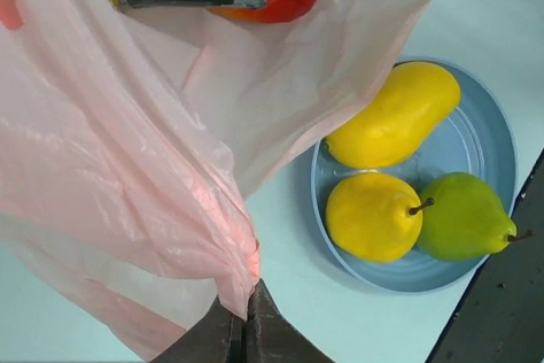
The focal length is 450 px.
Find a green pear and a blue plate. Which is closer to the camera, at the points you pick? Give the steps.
Green pear: at (468, 225), depth ≈ 33.9 cm
Blue plate: at (473, 140), depth ≈ 40.7 cm
Compare the depths: 33.9 < 40.7
Closer: green pear
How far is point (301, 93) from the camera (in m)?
0.342
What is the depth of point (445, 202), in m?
0.354
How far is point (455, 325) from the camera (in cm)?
43.1
